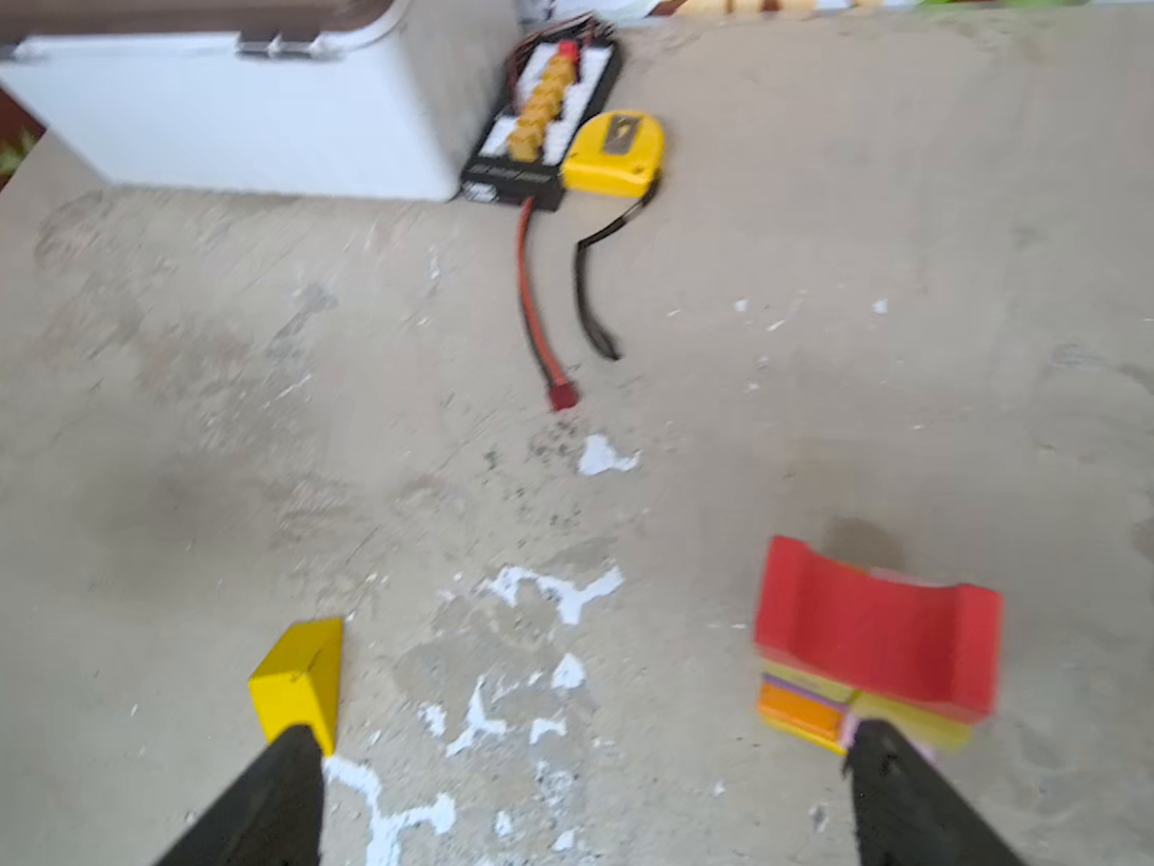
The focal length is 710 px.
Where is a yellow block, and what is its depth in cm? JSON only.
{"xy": [293, 689], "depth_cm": 31.4}
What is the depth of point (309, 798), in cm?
9.0
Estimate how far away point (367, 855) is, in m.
0.30
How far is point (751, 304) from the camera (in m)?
0.39
